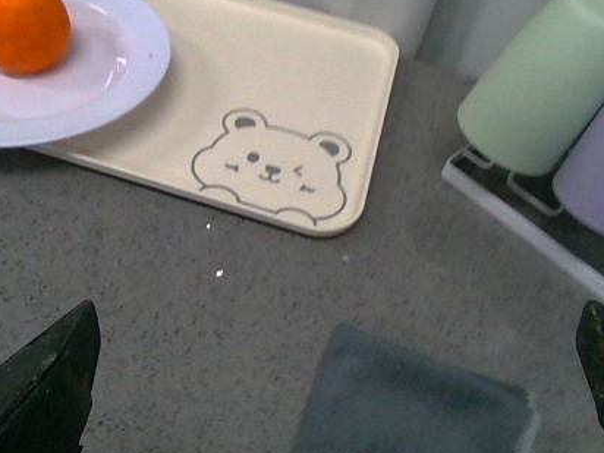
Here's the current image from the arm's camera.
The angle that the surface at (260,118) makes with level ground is 1 deg.
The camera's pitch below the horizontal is 50 deg.
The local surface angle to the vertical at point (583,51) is 16 deg.
